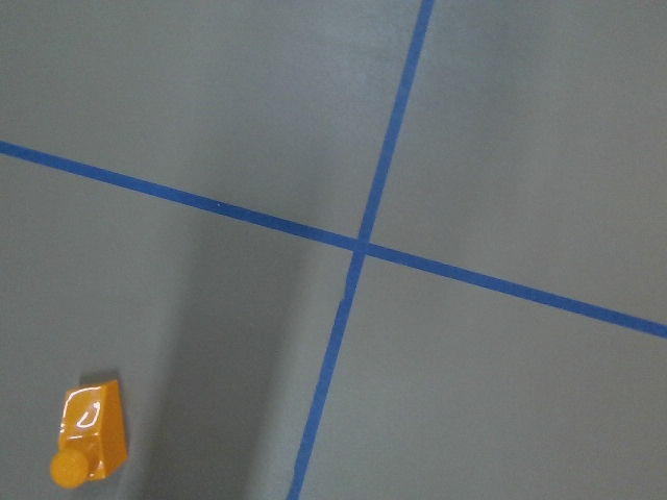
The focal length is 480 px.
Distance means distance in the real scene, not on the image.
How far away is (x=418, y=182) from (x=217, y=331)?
200 mm

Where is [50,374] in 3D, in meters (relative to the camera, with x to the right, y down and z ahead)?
(-0.226, 0.100, 0.382)

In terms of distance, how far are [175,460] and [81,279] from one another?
0.16 metres

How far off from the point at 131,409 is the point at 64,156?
211mm

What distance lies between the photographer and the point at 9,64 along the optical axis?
396mm

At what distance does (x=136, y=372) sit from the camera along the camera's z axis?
381 mm

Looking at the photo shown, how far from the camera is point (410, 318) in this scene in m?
0.38

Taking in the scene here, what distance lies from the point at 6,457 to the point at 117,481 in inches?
3.56

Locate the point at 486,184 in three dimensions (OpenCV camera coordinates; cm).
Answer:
(12.2, -5.1, 38.7)

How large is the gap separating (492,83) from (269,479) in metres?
0.36

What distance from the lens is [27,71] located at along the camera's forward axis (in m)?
0.40

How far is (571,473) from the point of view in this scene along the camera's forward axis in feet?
1.23

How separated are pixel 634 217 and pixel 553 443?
0.624 ft

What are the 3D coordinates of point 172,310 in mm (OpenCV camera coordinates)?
(-129, 50, 383)

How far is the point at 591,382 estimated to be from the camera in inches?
14.86

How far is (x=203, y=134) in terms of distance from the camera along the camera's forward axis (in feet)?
1.28

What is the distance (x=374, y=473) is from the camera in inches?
14.74

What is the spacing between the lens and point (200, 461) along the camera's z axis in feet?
1.23
